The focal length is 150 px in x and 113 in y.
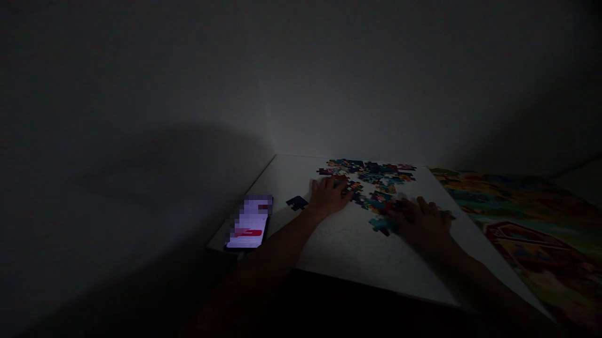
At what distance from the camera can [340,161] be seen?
0.56 metres

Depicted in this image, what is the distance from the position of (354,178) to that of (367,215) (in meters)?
0.17

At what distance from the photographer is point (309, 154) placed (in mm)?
598

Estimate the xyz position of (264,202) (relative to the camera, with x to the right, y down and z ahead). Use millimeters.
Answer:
(-94, 120, 404)

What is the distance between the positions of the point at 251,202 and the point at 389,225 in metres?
0.35

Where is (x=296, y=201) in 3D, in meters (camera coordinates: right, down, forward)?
(-0.004, 0.118, 0.404)

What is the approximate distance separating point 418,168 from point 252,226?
0.60 meters

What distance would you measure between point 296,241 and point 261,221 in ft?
0.34

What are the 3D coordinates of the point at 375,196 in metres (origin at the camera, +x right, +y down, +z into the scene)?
(0.216, 0.100, 0.413)

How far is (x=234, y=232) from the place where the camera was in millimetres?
340

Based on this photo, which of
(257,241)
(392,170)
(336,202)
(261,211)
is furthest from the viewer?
(392,170)

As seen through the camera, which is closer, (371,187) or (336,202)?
(336,202)

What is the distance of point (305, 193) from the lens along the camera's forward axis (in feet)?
1.41

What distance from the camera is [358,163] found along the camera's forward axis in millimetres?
559

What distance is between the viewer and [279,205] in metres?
0.40

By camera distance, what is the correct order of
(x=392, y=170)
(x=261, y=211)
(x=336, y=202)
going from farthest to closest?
(x=392, y=170) > (x=261, y=211) > (x=336, y=202)

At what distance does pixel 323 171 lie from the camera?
51.3 centimetres

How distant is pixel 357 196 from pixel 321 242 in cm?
19.2

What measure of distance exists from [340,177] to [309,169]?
11.4cm

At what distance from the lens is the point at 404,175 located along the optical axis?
49.1cm

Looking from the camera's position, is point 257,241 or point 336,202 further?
point 336,202

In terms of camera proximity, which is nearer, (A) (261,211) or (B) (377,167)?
(A) (261,211)

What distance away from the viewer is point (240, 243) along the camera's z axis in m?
0.30
